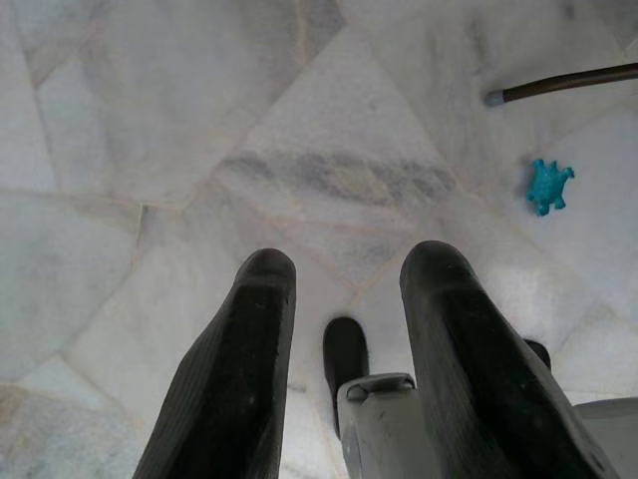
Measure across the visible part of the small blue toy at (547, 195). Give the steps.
True span ≈ 9.1 cm
Edges: (543, 216), (555, 162)
Span in pixels = √((555 - 543)² + (216 - 162)²) = 55 px
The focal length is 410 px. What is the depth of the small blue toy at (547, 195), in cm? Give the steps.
Depth = focal length × true span / span in pixels = 410 × 9.1 / 55 = 67.8 cm
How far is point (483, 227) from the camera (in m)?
0.669
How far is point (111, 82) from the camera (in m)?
0.681
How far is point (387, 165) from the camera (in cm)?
67.4
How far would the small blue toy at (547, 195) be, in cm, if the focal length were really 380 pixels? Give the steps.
Depth = focal length × true span / span in pixels = 380 × 9.1 / 55 = 62.9 cm
